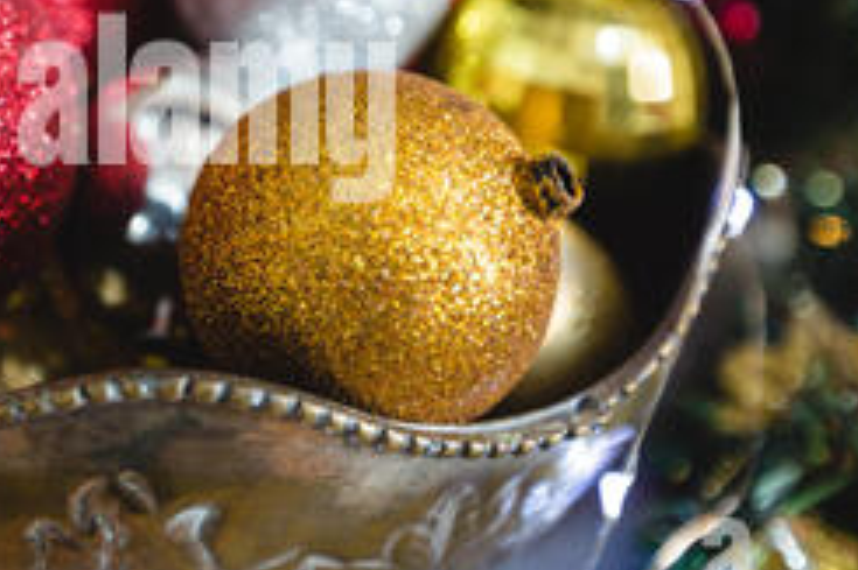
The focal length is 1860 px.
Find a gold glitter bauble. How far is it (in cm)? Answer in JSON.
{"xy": [376, 246], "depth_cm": 30.5}
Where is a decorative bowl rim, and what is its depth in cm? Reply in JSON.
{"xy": [187, 379], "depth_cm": 27.8}
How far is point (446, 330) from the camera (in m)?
0.305
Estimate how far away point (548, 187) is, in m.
0.309
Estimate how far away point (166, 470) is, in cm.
28.6
